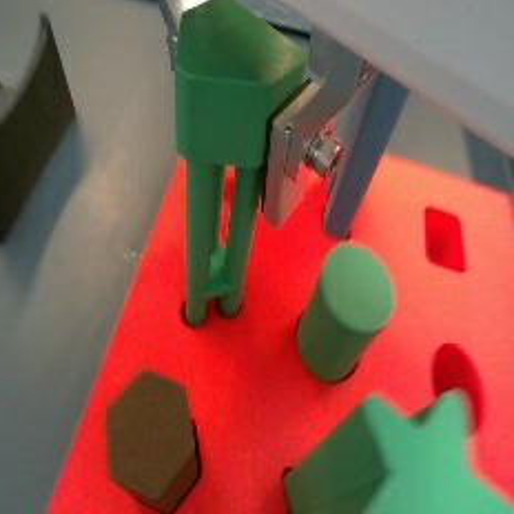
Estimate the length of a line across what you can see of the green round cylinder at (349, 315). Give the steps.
Real size ≈ 3.0 cm
Opposite edges: (311, 300), (381, 328)
Apparent size = √((381 − 311)² + (328 − 300)²) = 75 px
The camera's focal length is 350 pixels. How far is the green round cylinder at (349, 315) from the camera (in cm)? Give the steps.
Depth = focal length × real size ÷ apparent size = 350 × 3.0 ÷ 75 = 14.0 cm
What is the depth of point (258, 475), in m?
0.158
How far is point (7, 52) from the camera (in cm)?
36.8
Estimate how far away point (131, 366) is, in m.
0.177
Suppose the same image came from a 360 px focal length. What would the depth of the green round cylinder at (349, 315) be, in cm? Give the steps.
Depth = focal length × real size ÷ apparent size = 360 × 3.0 ÷ 75 = 14.4 cm
